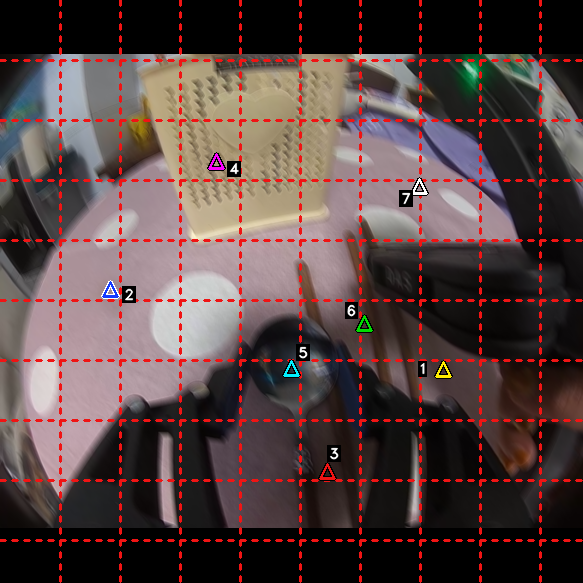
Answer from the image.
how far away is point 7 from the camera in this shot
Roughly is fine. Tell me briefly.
Close to 268 mm.
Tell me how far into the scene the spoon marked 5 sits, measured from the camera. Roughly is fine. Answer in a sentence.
That's 100 mm.
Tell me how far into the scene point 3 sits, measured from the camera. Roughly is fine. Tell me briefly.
87 mm or so.
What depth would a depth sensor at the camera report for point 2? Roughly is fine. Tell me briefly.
Somewhere near 154 mm.
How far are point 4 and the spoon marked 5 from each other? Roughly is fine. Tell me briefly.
Estimated: 141 mm.
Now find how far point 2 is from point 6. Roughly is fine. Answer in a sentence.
They're about 212 mm apart.
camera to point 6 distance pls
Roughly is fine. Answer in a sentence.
Its depth is about 140 mm.
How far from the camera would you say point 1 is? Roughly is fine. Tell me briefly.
Somewhere near 117 mm.
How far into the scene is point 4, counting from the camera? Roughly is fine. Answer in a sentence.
It's about 133 mm away.
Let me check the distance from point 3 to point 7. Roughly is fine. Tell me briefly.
Straight line: 350 mm.
